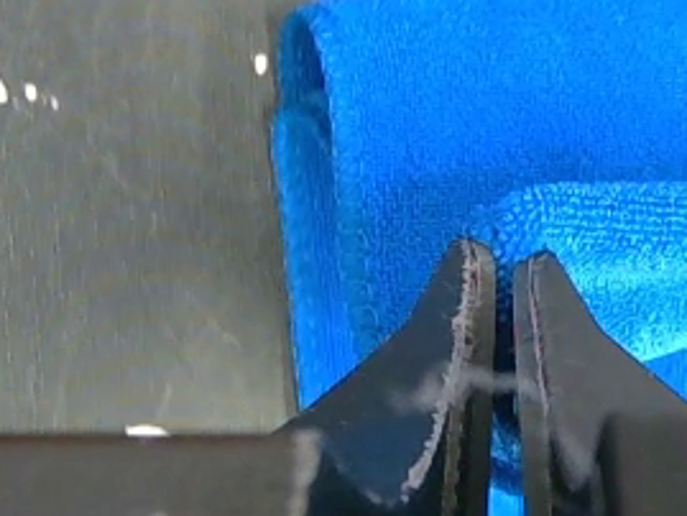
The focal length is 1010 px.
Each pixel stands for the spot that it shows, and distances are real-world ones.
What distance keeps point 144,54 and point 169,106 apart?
1.1 centimetres

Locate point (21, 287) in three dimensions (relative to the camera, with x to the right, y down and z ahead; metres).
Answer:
(-0.061, 0.005, 0.209)

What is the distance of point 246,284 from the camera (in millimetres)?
218

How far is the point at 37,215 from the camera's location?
0.684ft

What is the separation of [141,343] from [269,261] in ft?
0.097

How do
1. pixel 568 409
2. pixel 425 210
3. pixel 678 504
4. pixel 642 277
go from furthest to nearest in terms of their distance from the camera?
pixel 425 210 > pixel 642 277 > pixel 568 409 > pixel 678 504

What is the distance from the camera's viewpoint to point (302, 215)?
0.213 m

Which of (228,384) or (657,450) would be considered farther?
(228,384)

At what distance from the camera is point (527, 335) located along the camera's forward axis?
108mm

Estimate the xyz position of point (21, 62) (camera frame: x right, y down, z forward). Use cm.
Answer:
(-6.2, -3.8, 20.6)

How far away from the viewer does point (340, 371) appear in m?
0.218

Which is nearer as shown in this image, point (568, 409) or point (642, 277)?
point (568, 409)

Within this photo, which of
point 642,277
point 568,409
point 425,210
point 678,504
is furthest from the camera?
point 425,210

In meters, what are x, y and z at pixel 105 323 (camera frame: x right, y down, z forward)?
(-0.046, 0.012, 0.213)

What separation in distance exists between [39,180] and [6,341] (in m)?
0.032

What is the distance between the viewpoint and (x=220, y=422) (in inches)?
8.62

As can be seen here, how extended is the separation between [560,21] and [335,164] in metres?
0.062

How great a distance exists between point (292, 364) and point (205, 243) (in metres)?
0.031

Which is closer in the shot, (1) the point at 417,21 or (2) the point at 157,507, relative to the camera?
(2) the point at 157,507

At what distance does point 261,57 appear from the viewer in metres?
0.214

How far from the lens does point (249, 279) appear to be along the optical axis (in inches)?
8.57

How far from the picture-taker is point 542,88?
8.51 inches
